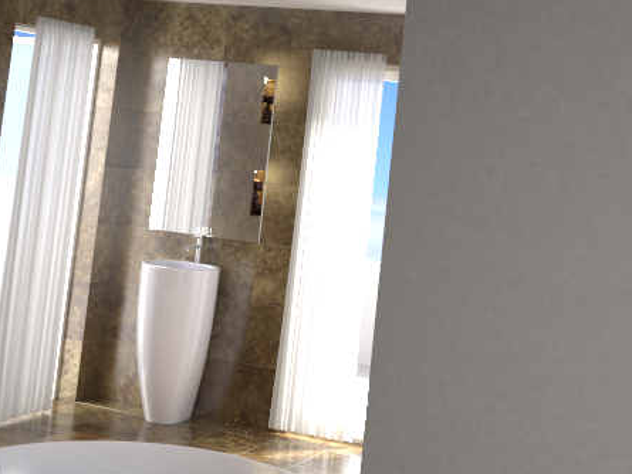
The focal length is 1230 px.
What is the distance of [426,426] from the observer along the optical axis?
3.09 m

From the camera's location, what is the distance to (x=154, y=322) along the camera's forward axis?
7389 mm

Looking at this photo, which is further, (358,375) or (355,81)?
(358,375)

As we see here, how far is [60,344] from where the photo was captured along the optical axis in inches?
312

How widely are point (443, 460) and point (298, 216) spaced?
4.42 metres

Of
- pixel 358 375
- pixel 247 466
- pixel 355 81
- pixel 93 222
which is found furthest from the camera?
pixel 358 375

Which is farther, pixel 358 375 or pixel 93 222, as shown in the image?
pixel 358 375

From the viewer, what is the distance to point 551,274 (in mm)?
2936

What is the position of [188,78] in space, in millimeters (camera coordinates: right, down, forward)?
(-804, -993, 7750)

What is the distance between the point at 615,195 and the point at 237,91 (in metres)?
4.95

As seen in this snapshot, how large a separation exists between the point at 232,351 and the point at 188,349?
0.35 meters

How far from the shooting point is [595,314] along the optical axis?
2897 millimetres

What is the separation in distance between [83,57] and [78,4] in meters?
0.31

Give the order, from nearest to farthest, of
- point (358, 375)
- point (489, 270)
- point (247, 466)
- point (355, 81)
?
point (489, 270), point (247, 466), point (355, 81), point (358, 375)

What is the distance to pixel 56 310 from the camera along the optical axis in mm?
7497

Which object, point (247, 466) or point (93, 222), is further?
point (93, 222)

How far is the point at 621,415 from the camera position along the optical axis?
288 cm

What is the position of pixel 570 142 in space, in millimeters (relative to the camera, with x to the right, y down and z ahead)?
(605, -221, 2904)

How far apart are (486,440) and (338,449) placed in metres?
4.34

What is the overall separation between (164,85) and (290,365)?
1911 mm

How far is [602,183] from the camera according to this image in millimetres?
2875

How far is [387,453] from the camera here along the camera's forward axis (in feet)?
10.3

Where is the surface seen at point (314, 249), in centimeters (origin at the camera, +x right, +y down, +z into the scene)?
(0, 6, 737)
